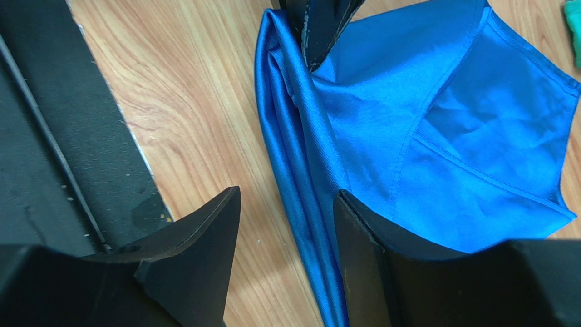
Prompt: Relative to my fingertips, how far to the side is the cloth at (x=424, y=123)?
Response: My estimate is 105 mm right.

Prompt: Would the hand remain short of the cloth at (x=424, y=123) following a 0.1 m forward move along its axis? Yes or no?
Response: No

